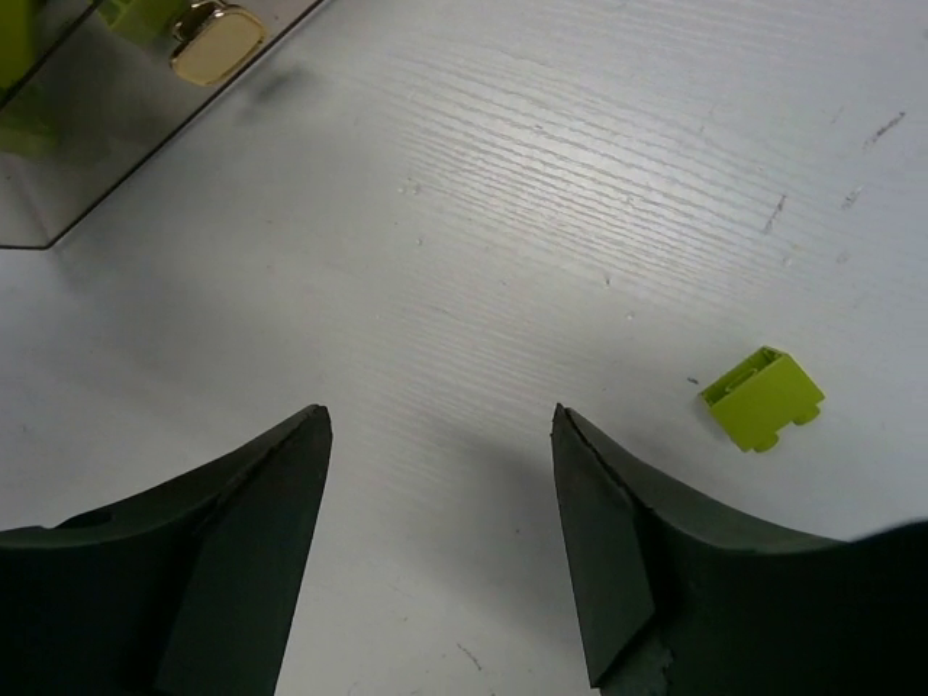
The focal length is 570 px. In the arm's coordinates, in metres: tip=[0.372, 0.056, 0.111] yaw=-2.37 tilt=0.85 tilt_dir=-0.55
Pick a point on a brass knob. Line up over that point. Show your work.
Brass knob: pixel (221, 35)
Where the gripper would land: (512, 380)
Offset right in the image ≈ -0.103 m
Offset up in the image ≈ 0.134 m
Image right, in the arm's axes = (cos(yaw), sin(yaw)) = (cos(-2.37), sin(-2.37)) = (-0.717, -0.697)
Image up, in the arm's axes = (-sin(yaw), cos(yaw)) = (0.697, -0.717)
Move = offset right · image right + offset up · image up = -0.103 · (-0.717, -0.697) + 0.134 · (0.697, -0.717) = (0.167, -0.024) m
Goal = tip + move = (0.372, 0.056) + (0.167, -0.024) = (0.539, 0.032) m
Length of the move = √(0.167² + (-0.024)²) = 0.169 m
Lined up before moving (within 0.02 m)? 0.169 ≥ 0.02, so no
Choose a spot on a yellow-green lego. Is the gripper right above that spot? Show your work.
Yellow-green lego: pixel (764, 395)
Where the gripper would land: (512, 380)
Offset right in the image ≈ 0.092 m
Offset up in the image ≈ 0.001 m
Image right, in the arm's axes = (cos(yaw), sin(yaw)) = (cos(-2.37), sin(-2.37)) = (-0.717, -0.697)
Image up, in the arm's axes = (-sin(yaw), cos(yaw)) = (0.697, -0.717)
Move = offset right · image right + offset up · image up = 0.092 · (-0.717, -0.697) + 0.001 · (0.697, -0.717) = (-0.065, -0.065) m
Goal = tip + move = (0.372, 0.056) + (-0.065, -0.065) = (0.307, -0.009) m
Length of the move = √((-0.065)² + (-0.065)²) = 0.092 m
Lined up (within 0.02 m)? 0.092 ≥ 0.02, so no
